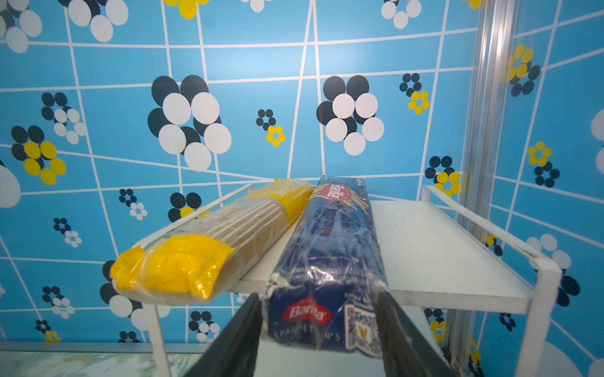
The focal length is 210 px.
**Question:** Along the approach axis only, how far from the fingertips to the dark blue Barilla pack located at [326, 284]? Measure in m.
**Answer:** Around 0.005 m to go.

